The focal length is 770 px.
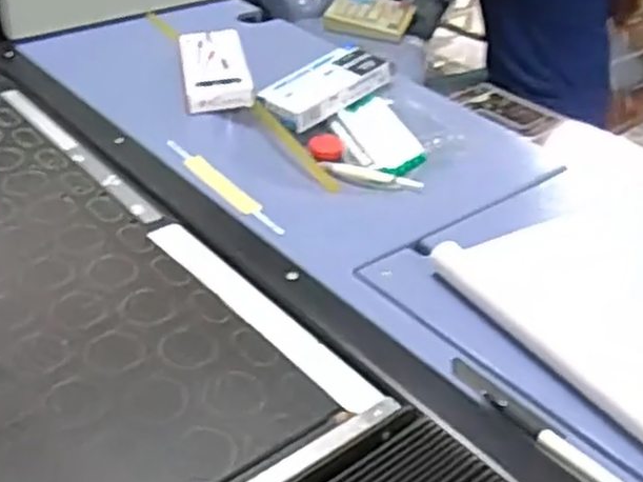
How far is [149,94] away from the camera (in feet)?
2.88

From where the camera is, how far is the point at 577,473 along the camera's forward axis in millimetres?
478

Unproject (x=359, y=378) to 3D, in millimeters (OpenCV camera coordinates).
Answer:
(24, 95, 538)

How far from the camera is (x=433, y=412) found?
1.690 feet

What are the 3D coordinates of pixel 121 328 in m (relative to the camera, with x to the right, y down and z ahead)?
(-0.148, 0.064, 0.554)

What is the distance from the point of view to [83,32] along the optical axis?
1035mm

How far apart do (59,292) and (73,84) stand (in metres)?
0.40

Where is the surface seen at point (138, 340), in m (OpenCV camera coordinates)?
(-0.134, 0.072, 0.548)

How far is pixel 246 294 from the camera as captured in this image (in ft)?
1.97

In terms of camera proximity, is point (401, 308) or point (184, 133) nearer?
point (401, 308)

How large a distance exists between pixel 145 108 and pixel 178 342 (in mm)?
384

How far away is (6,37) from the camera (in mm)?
978

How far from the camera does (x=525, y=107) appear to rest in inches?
58.44

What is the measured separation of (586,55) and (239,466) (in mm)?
1442

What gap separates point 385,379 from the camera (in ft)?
1.76

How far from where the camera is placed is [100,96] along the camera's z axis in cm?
86.6

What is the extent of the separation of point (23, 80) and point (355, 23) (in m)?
0.79

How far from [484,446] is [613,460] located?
76 millimetres

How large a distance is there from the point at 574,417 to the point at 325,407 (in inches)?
6.30
